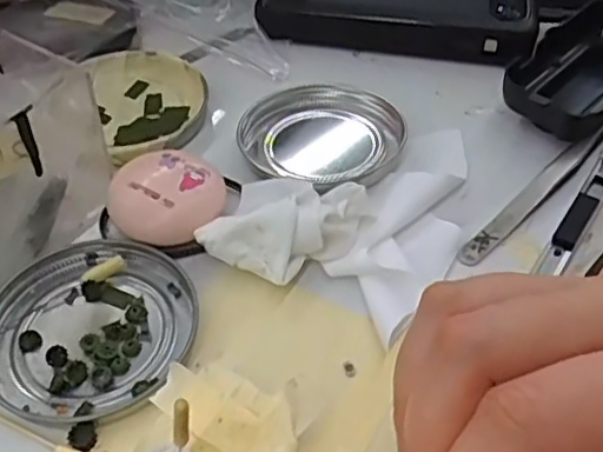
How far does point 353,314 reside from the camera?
0.913 ft

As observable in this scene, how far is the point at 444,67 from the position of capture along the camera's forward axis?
39.1 cm

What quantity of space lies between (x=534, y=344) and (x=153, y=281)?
18.3 cm

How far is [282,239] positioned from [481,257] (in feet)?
0.281

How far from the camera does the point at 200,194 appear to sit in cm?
29.4

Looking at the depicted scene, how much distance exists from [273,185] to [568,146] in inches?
5.71

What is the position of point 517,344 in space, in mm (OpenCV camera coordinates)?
(44, 24, 143)

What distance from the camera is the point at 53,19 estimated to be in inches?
16.07

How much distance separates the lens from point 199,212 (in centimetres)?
29.1

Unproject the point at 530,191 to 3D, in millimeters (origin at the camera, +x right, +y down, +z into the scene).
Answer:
(105, -16, 317)

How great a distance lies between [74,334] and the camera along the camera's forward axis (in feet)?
0.887

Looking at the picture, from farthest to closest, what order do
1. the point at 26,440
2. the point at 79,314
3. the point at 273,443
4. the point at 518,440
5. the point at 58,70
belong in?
the point at 58,70, the point at 79,314, the point at 26,440, the point at 273,443, the point at 518,440

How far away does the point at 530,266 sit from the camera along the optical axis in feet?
0.969

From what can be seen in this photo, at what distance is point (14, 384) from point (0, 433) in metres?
0.019

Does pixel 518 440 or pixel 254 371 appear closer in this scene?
pixel 518 440

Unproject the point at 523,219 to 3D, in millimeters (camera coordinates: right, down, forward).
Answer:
(98, -3, 307)

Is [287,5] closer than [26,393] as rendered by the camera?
No

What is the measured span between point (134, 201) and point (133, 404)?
85 mm

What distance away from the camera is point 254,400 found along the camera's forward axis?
218 millimetres

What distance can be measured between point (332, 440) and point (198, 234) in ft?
0.324

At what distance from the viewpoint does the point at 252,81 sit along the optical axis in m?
0.385

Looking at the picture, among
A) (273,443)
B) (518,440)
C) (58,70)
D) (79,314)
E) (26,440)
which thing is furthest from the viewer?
(58,70)
